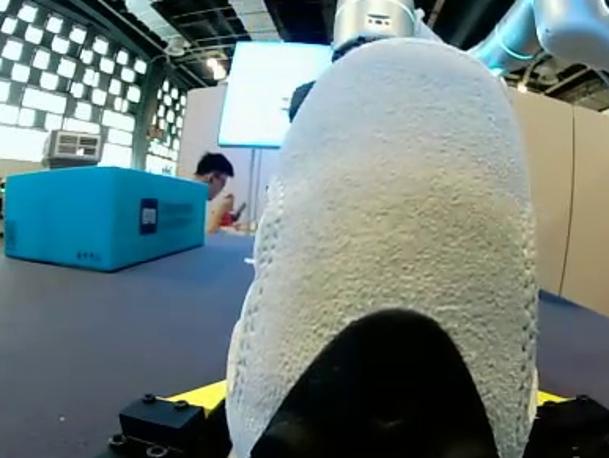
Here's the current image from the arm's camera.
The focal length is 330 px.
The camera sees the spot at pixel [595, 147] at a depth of 6 ft.
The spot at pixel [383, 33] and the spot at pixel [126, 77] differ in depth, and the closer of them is the spot at pixel [383, 33].
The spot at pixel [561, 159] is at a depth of 6 ft.
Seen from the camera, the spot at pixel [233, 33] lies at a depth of 16 ft.
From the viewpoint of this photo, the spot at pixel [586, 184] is 6 ft away.
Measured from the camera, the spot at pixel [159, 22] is 14 ft away.
